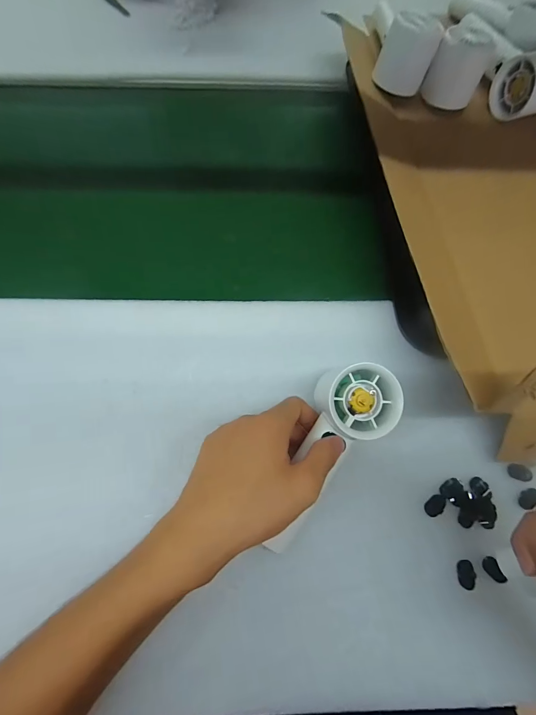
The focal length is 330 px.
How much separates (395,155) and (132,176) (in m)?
0.442

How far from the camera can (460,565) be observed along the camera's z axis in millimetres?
261

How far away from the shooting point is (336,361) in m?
0.313

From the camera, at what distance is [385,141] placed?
1.198ft

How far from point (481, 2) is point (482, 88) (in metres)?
0.127

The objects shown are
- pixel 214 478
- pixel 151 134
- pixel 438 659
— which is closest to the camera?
pixel 214 478

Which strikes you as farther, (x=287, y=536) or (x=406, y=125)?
(x=406, y=125)

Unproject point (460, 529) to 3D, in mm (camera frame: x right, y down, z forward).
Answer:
(157, 140, 271)

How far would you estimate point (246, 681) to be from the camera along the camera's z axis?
0.232 m

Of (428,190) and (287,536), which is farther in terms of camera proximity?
(428,190)

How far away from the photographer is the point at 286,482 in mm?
199

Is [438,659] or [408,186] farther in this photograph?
[408,186]

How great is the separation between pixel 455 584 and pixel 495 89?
0.507m

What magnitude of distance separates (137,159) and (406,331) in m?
0.536

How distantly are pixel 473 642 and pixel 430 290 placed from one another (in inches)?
11.16

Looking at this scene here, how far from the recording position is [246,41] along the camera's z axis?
1.593 ft

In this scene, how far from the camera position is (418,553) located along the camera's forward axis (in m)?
0.267

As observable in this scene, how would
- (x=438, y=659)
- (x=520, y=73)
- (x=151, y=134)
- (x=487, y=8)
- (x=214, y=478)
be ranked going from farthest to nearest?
(x=151, y=134)
(x=487, y=8)
(x=520, y=73)
(x=438, y=659)
(x=214, y=478)

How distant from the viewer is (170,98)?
529 millimetres

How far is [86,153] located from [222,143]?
0.742 ft

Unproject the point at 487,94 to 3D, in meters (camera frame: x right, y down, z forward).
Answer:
(0.253, -0.304, 0.384)

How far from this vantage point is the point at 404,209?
0.343m

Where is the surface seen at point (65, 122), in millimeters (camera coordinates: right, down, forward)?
(-322, -374, 530)
